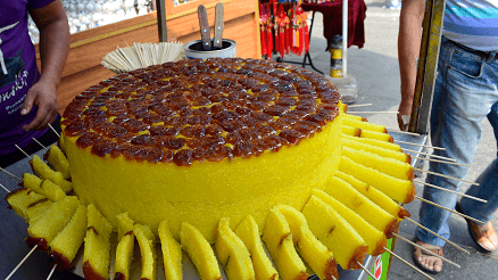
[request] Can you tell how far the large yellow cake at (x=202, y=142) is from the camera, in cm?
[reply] roughly 93.4cm
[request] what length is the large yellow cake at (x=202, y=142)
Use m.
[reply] roughly 0.550m
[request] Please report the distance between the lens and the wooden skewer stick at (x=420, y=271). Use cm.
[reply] roughly 76.8cm
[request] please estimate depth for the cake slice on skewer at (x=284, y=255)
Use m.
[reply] roughly 0.844m
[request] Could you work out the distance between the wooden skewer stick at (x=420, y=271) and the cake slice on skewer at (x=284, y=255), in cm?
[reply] roughly 21.5cm
